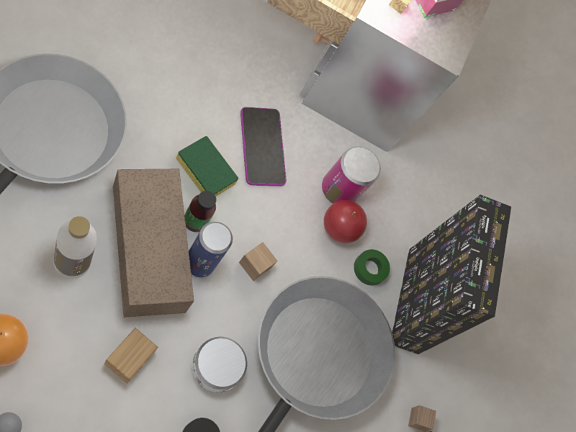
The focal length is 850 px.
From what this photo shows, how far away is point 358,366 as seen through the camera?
4.734ft

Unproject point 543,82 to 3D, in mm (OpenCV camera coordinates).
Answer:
(544, -285, 1804)

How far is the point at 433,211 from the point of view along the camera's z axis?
1606 millimetres

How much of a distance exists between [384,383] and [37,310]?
0.573m

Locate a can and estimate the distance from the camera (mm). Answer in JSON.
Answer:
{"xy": [209, 248], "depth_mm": 1302}

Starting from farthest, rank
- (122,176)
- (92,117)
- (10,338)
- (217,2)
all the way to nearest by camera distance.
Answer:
1. (217,2)
2. (92,117)
3. (122,176)
4. (10,338)

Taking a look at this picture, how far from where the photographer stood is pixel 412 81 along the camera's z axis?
142.0 centimetres

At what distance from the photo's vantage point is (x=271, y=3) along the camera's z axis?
4.661ft

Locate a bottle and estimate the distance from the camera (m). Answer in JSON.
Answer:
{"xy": [74, 248], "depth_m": 1.243}

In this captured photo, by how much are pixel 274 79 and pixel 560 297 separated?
687 mm

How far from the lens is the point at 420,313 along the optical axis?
138.7cm

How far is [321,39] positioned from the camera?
63.29 inches

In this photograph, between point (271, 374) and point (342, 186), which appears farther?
point (342, 186)

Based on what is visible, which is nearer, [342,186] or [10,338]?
[10,338]

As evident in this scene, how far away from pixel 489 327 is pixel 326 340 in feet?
1.060

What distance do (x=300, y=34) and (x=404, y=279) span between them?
52.4 centimetres

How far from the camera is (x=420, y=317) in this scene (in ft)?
4.528

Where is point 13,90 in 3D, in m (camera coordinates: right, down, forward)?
(-0.467, -0.214, 1.439)

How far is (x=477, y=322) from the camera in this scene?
1.288 m
